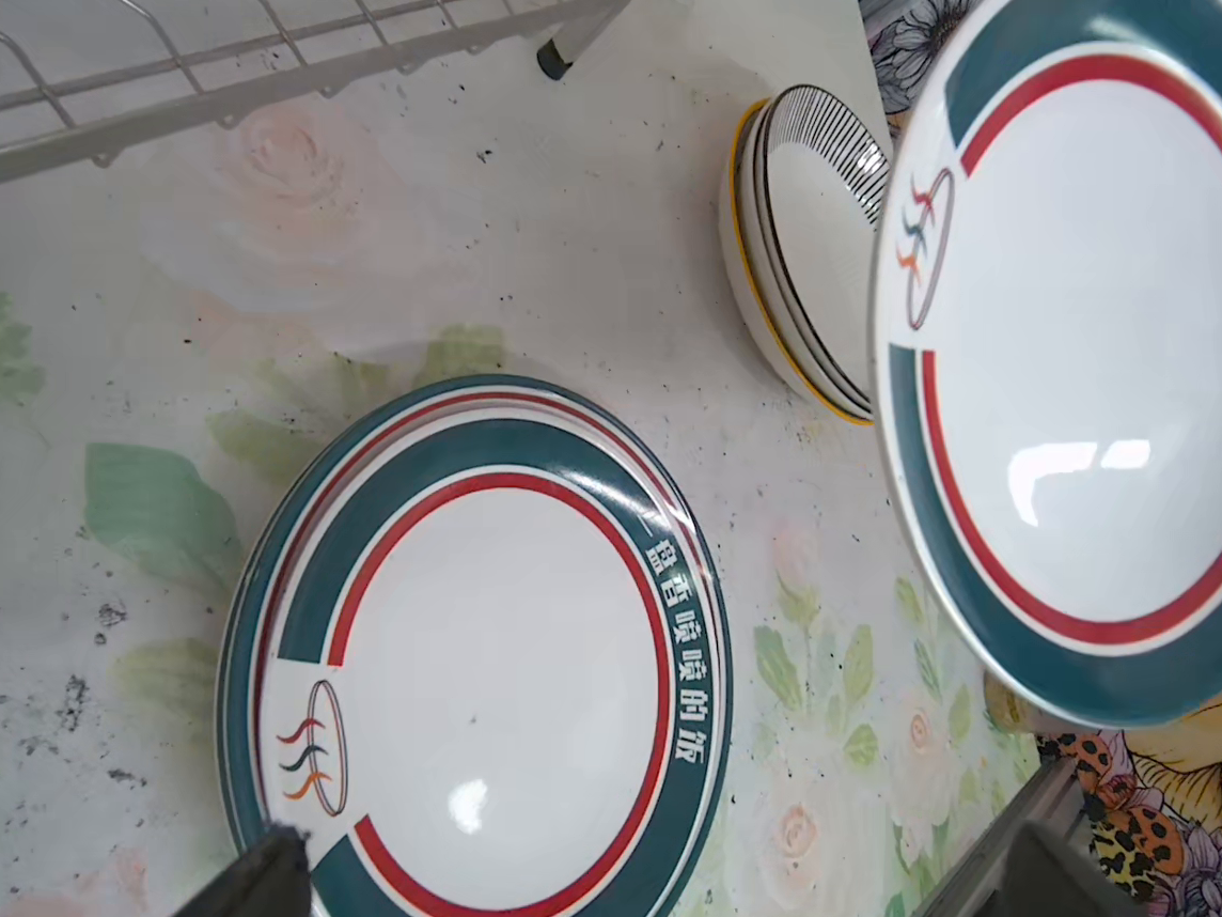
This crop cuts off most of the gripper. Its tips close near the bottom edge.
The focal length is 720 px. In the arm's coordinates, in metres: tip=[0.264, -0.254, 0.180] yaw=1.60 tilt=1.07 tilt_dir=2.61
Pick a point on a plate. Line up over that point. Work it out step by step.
Plate: pixel (476, 669)
Where the gripper would land: (245, 818)
Gap right in the image ≈ 0.061 m
Gap up in the image ≈ 0.042 m
Image right, in the arm's axes = (cos(yaw), sin(yaw)) = (cos(1.60), sin(1.60)) = (-0.029, 1.000)
Image up, in the arm's axes = (-sin(yaw), cos(yaw)) = (-1.000, -0.029)
Move = gap right · image right + gap up · image up = 0.061 · (-0.029, 1.000) + 0.042 · (-1.000, -0.029) = (-0.044, 0.060) m
New position = tip + move = (0.264, -0.254) + (-0.044, 0.060) = (0.220, -0.194) m
Length of the move = √((-0.044)² + 0.060²) = 0.074 m
Already lined up (within 0.02 m)? 0.074 ≥ 0.02, so no
